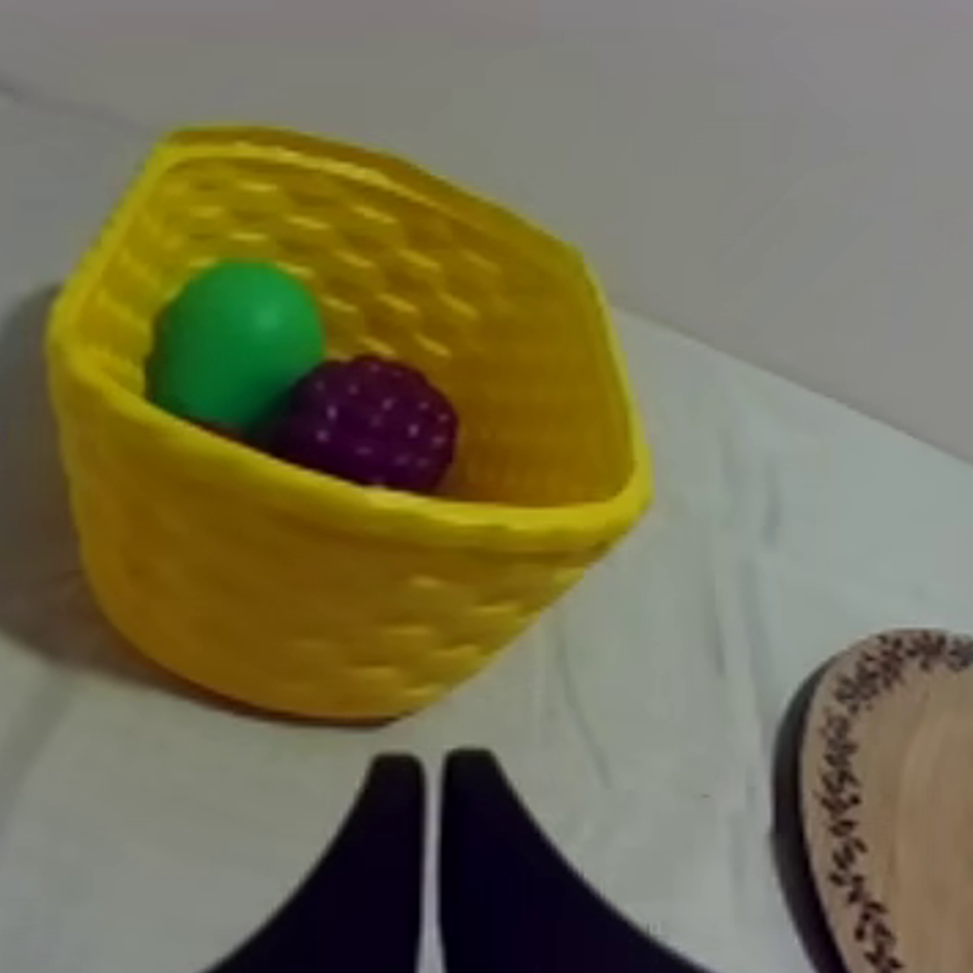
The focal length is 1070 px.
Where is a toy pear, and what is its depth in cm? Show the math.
Position in the image: (237, 343)
Edge pixels: (174, 297), (285, 394)
Apparent span = sqrt((285 - 174)^2 + (394 - 297)^2) = 147 px
Physical span ≈ 5.8 cm
Distance = focal length * physical span / apparent span = 1070 * 5.8 / 147 = 42.2 cm
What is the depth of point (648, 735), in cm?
38.3
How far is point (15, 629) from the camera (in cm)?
33.3
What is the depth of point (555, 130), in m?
0.606
